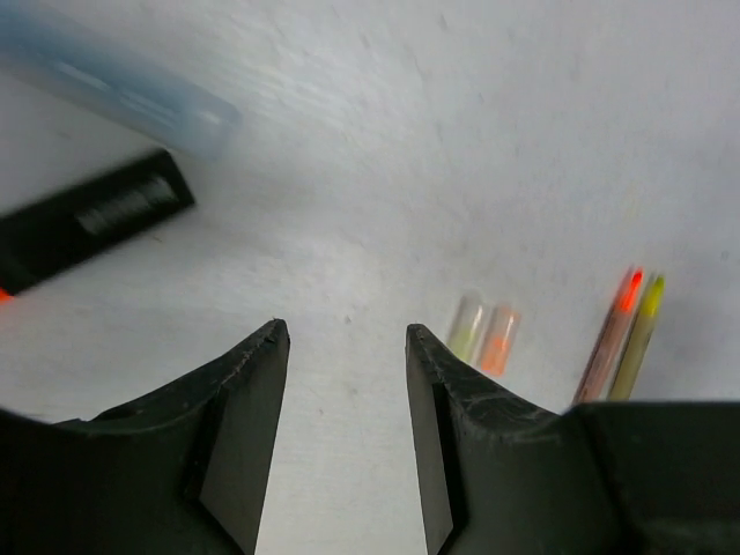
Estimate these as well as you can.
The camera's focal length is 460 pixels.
[INFO] approach-axis distance from fingertips to the yellow highlighter located at (x=633, y=353) (cm): 7.4
[INFO] lateral correction for the yellow highlighter located at (x=633, y=353): right
